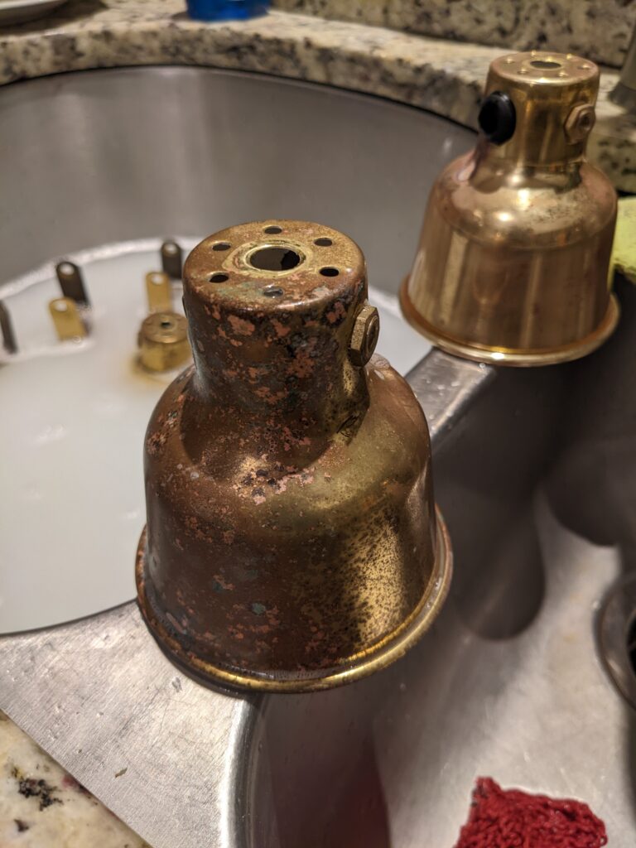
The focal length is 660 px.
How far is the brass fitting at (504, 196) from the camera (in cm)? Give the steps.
Endpoints: (508, 53), (508, 365)
Actual size ≈ 11.9 cm
Size in the image = 365 - 53 = 312 px
Depth = focal length × actual size / size in the image = 660 × 11.9 / 312 = 25.2 cm
